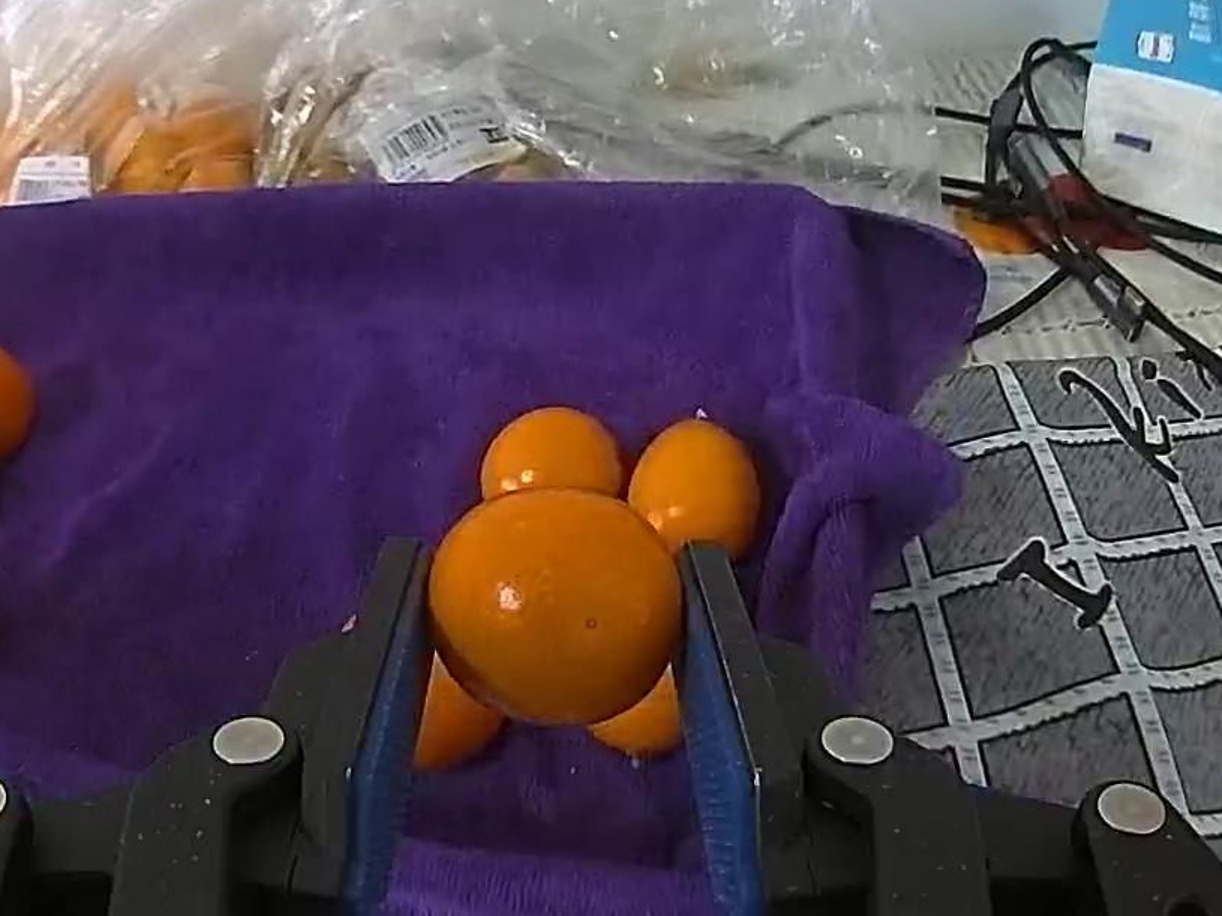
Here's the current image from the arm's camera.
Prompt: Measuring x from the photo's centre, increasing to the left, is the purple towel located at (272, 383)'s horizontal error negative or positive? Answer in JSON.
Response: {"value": "positive"}

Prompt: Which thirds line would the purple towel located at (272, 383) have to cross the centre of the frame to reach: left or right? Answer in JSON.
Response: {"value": "right"}

